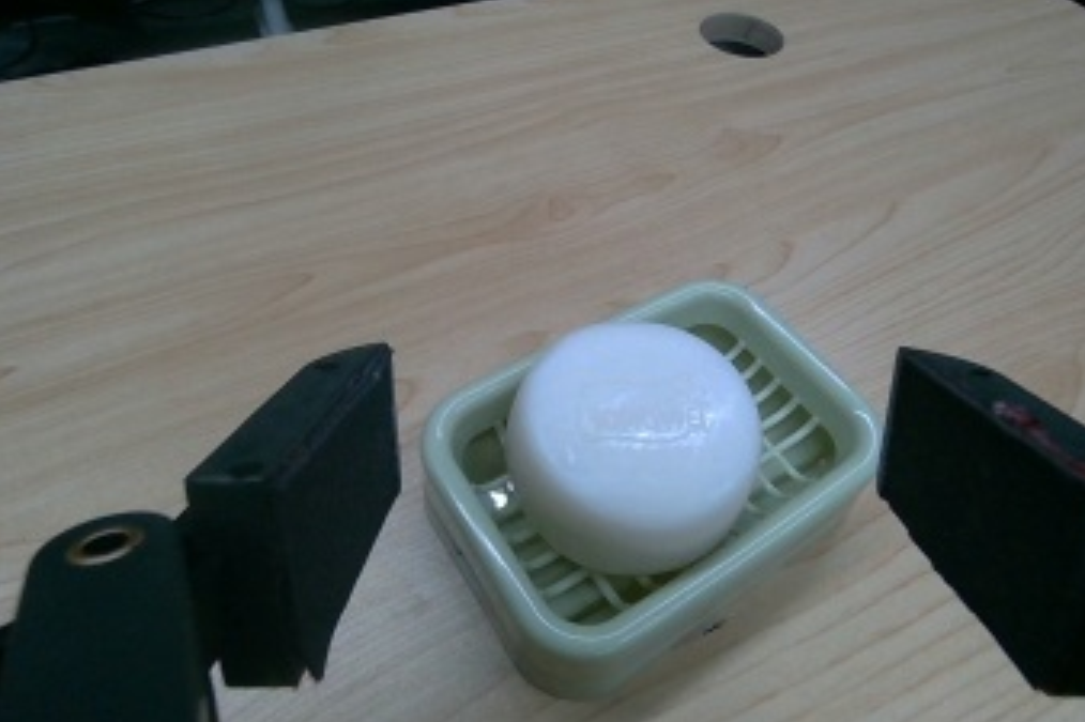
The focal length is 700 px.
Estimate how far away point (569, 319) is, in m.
0.261
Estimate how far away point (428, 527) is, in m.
0.208
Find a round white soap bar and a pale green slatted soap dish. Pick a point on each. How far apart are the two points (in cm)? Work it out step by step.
Round white soap bar: at (633, 421), depth ≈ 17.4 cm
Pale green slatted soap dish: at (589, 624), depth ≈ 17.5 cm
Gap across the image ≈ 5.2 cm
Depth gap = 17.5 − 17.4 = 0.1 cm
Total distance = √(gap across the image² + depth gap²) = √(5.2² + 0.1²) = 5.2 cm
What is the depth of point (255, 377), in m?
0.234
